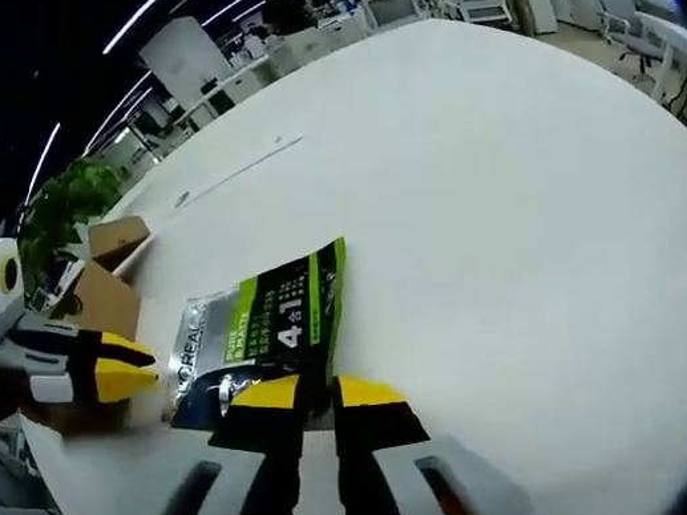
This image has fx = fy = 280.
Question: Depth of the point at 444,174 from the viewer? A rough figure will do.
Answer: Roughly 8 in.

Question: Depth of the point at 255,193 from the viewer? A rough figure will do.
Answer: Roughly 12 in.

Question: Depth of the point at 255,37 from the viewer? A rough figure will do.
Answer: Roughly 146 in.

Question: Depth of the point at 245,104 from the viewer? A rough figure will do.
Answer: Roughly 29 in.

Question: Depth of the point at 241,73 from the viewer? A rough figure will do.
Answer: Roughly 93 in.

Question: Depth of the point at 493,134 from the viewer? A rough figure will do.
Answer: Roughly 8 in.

